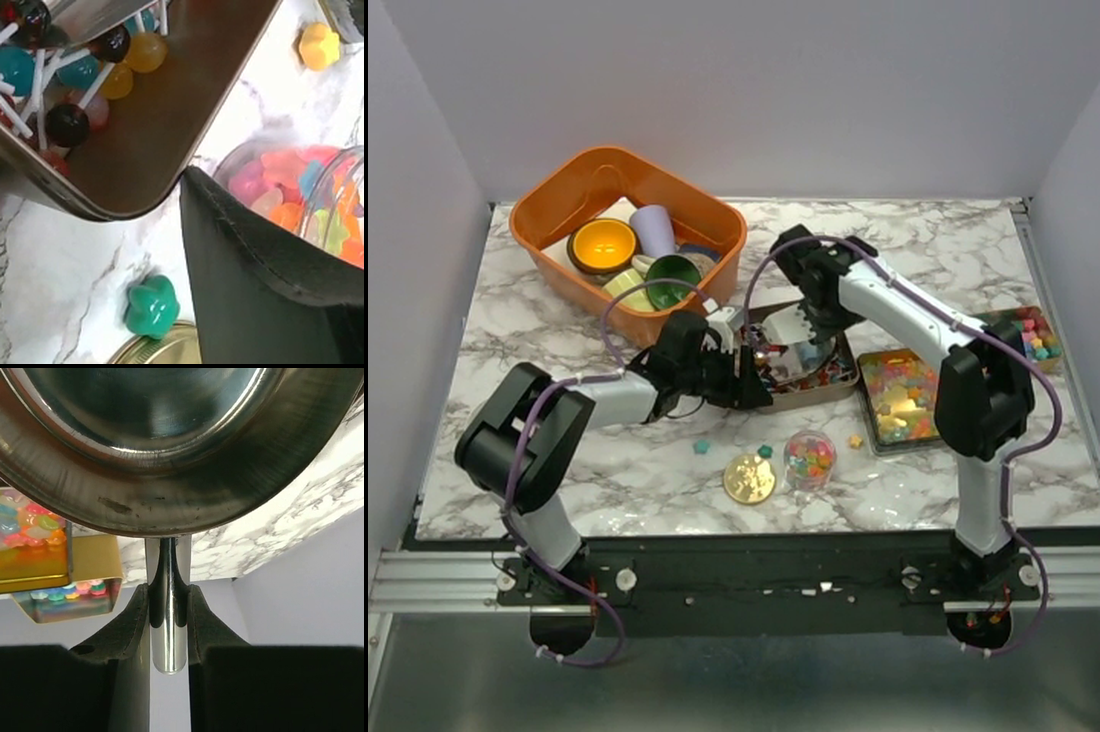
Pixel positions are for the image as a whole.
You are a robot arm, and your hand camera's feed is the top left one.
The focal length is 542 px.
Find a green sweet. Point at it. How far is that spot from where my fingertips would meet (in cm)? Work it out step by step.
Where the fingertips would meet: at (83, 179), depth ≈ 14.9 cm
Green sweet: at (151, 305), depth ≈ 20.5 cm
Forward = object depth − fingertip depth = 20.5 − 14.9 = 5.6 cm
Right of the fingertips ≈ 2.3 cm
Down from the fingertips ≈ 5.5 cm
Total distance = √(forward² + right² + down²) = √(5.6² + 2.3² + 5.5²) = 8.2 cm
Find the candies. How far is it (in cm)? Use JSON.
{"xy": [13, 71], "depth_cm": 15.5}
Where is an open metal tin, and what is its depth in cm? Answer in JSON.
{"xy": [214, 91], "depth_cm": 14.7}
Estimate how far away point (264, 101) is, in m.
0.258
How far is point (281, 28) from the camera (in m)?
0.265
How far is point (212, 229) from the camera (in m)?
0.102
